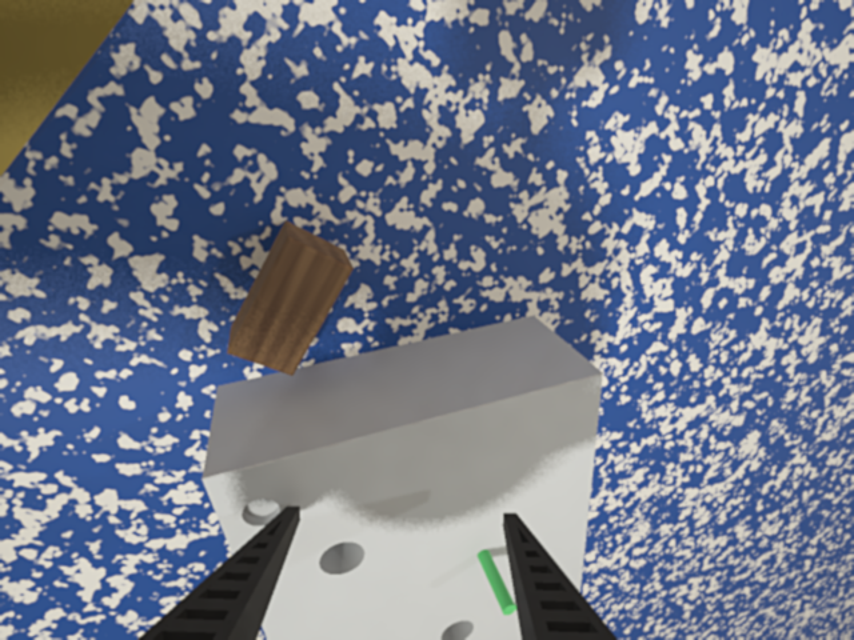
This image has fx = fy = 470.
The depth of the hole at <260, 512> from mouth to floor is 0.4 centimeters.
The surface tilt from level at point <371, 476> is 0°.
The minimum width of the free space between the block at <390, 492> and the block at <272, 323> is 1.1 centimeters.
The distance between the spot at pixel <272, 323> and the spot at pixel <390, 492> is 7.6 centimeters.
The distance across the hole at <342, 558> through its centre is 1.8 centimeters.
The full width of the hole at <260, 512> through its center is 1.2 centimeters.
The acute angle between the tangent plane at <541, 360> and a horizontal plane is 90°.
